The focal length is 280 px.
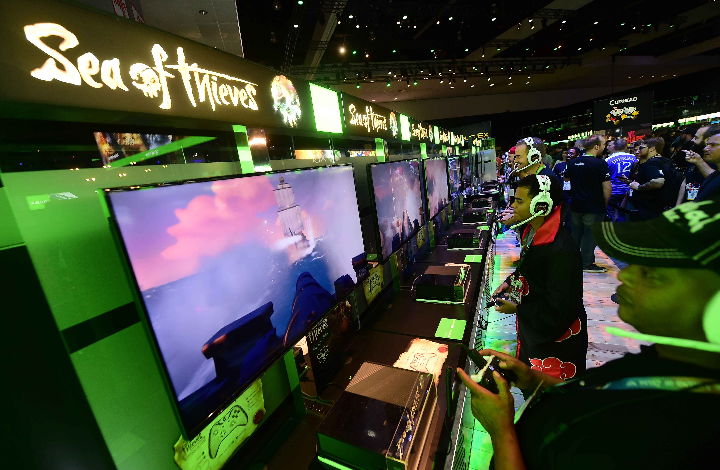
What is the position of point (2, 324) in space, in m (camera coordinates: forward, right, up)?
(0.65, -0.83, -0.21)

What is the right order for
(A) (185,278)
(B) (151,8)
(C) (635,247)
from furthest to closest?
(B) (151,8)
(A) (185,278)
(C) (635,247)

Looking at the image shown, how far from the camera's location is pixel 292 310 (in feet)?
4.11

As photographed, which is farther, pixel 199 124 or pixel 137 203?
pixel 199 124

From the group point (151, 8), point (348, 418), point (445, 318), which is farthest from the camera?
point (151, 8)

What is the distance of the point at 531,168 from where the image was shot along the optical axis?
143 inches

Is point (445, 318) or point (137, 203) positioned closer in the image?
point (137, 203)

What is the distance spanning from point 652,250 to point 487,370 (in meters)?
0.73

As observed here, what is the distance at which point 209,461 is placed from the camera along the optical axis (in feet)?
3.45

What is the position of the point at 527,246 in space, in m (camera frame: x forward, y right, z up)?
(2.04, 1.22, -0.08)

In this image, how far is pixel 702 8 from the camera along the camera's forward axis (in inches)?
358

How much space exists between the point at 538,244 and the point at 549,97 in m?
19.9

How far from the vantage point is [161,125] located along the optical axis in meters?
1.00

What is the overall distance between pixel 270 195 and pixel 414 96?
1626 cm

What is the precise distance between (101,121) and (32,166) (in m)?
0.21

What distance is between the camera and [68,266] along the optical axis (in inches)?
30.5

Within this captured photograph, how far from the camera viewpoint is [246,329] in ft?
3.36

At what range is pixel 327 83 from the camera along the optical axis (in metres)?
10.8

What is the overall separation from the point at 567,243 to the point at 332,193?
4.79ft

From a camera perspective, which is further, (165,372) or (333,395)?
(333,395)

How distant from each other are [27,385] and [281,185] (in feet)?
3.02

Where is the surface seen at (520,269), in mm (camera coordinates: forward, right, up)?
(2025, 1156, -249)

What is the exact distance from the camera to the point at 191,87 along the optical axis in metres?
1.01
